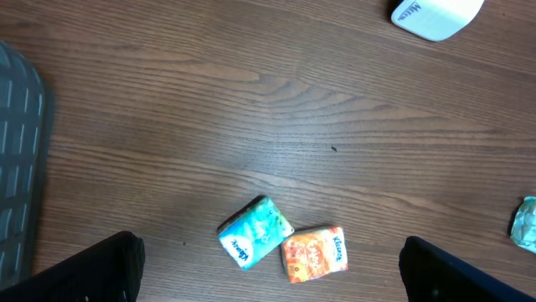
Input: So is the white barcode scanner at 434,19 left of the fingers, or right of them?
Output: Right
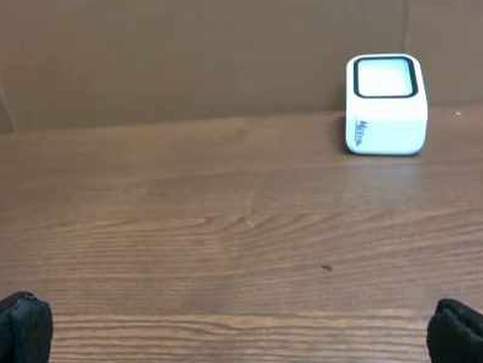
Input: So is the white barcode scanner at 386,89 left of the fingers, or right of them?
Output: Right
